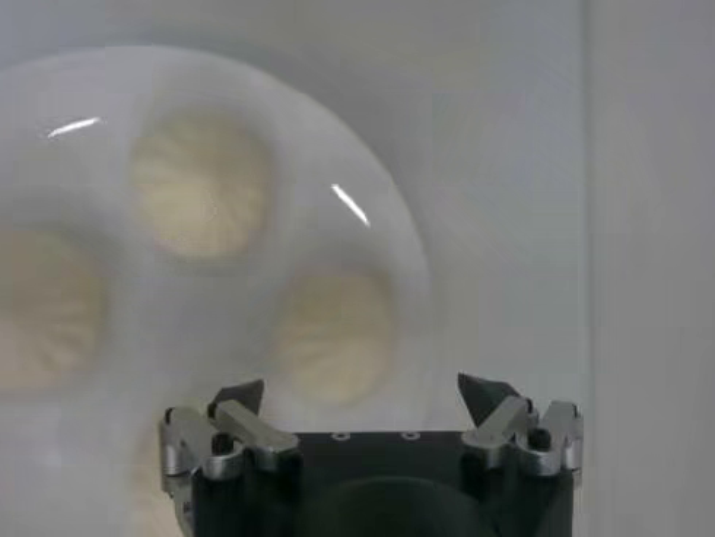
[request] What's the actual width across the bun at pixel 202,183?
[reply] 79mm
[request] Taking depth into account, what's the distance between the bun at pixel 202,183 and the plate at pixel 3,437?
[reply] 167mm
